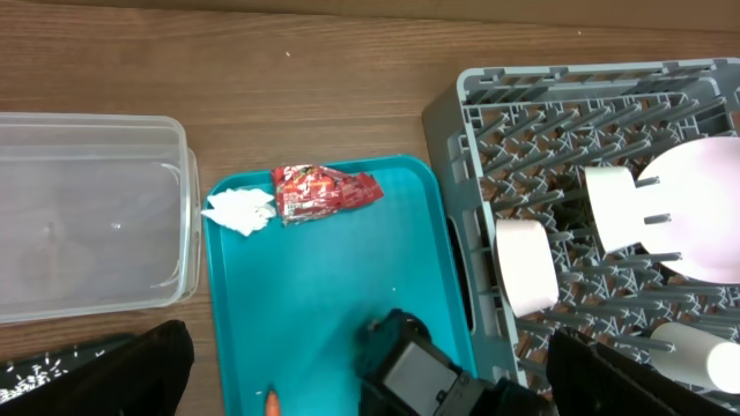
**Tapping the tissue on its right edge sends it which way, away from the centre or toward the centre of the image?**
Away from the centre

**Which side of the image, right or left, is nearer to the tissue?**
Left

